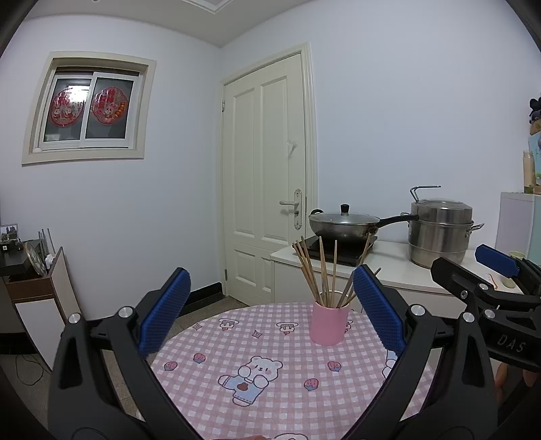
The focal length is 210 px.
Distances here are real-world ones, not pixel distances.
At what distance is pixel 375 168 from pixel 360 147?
0.14 meters

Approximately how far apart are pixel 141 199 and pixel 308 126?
1265 millimetres

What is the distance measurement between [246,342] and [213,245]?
152.3 cm

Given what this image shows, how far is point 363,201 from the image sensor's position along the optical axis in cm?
103.5

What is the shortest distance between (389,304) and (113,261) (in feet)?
5.38

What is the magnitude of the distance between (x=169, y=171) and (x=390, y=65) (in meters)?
1.68

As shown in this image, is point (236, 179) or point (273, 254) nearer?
point (273, 254)

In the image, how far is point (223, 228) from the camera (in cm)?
181.0

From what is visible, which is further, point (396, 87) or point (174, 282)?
point (396, 87)

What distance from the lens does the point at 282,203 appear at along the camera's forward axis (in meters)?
1.32

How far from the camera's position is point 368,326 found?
427 mm

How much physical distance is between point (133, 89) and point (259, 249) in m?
1.67

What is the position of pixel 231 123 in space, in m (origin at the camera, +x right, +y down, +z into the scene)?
(-0.349, -0.716, 1.643)

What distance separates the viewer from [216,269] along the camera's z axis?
1.89 m

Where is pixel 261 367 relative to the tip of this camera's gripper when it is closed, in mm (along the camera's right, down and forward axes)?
(-22, 275, 190)

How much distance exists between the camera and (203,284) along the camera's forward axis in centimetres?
177.8

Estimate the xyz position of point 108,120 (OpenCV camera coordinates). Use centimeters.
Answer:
(-123.7, -66.6, 111.1)

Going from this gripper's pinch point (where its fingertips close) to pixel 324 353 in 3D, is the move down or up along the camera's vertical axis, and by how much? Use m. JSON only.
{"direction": "down", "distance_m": 0.270}

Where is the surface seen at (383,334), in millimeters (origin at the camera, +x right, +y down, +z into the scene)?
(50, 57, 72)

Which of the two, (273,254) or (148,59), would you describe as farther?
(148,59)

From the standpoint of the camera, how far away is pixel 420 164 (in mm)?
820

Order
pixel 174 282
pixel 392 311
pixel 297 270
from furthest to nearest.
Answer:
pixel 297 270, pixel 174 282, pixel 392 311

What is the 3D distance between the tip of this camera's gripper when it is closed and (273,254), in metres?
0.72

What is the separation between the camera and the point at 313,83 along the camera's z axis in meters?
1.14

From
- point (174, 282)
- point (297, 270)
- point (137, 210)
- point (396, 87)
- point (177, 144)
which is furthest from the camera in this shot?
point (177, 144)

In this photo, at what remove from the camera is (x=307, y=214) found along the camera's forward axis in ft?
4.12

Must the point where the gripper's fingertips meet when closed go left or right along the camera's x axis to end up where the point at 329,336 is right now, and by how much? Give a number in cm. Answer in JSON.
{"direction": "right", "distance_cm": 12.2}
